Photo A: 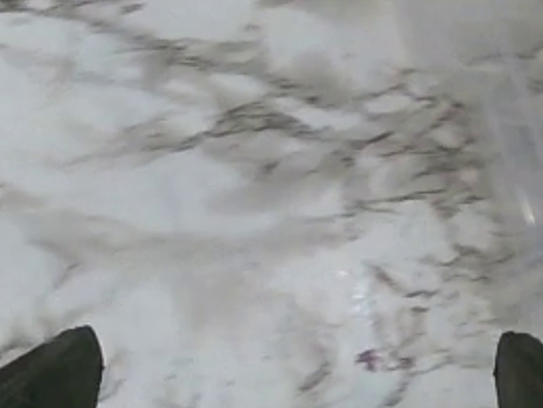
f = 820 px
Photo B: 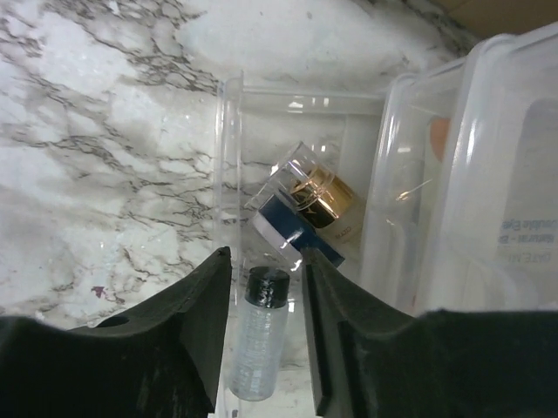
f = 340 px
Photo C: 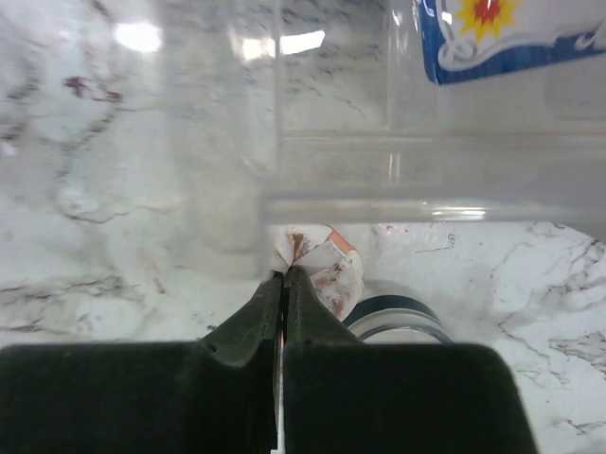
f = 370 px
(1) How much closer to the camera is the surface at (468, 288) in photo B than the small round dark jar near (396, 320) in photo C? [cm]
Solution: 4.8 cm.
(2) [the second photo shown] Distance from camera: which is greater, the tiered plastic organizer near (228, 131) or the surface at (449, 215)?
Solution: The tiered plastic organizer near (228, 131).
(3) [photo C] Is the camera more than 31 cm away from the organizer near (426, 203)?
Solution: No.
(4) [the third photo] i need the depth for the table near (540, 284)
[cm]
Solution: 19.3 cm.
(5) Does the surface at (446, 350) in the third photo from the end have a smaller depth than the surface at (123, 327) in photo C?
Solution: No.
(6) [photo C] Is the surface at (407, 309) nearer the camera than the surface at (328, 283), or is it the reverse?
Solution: The surface at (328, 283).
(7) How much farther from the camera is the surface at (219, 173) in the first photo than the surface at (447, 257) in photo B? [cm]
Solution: 19.1 cm.
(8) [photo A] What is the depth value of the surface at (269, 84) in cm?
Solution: 33.5 cm.
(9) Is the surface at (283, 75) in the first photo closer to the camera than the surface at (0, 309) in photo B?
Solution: No.
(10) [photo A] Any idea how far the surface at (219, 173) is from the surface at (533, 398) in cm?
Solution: 21.4 cm.
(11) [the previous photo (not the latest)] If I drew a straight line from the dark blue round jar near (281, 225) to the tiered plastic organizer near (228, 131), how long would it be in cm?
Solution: 8.6 cm.
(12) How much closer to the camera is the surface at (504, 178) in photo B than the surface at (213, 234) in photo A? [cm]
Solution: 19.6 cm.
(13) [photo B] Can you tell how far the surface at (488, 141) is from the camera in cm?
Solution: 11.9 cm.
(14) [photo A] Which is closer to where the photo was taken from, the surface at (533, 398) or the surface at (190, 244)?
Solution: The surface at (533, 398).
